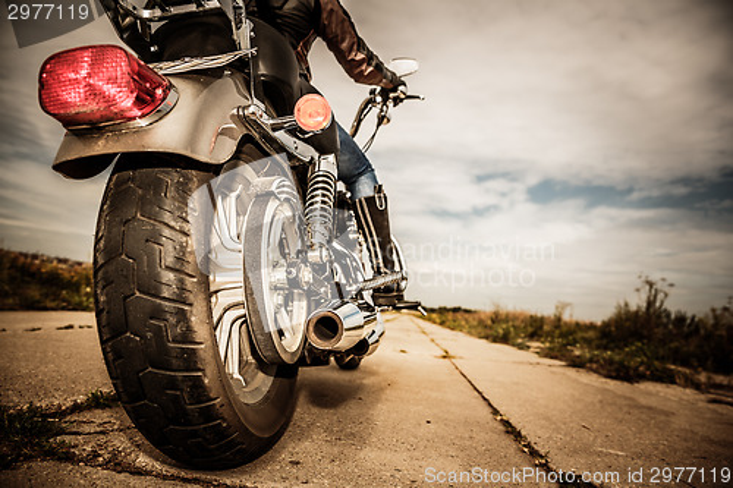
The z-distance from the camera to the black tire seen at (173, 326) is 59.6 centimeters.
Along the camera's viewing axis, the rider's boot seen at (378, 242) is 134.0 centimeters out.
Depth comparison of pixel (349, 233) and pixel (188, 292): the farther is pixel (349, 233).
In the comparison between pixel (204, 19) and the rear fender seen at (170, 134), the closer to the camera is the rear fender seen at (170, 134).
